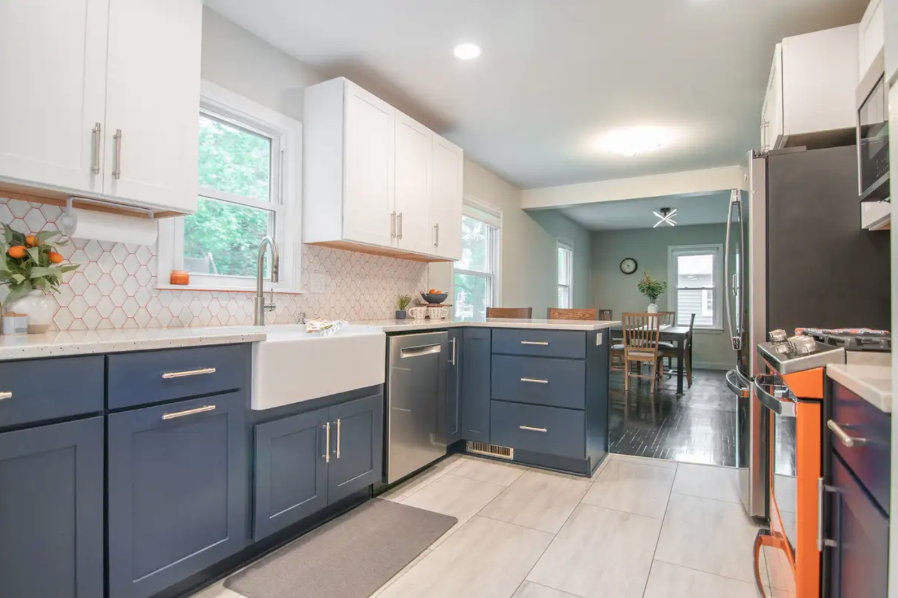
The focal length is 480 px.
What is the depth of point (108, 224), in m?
1.824
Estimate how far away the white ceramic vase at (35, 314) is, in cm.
162.2
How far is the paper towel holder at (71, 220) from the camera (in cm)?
173.9
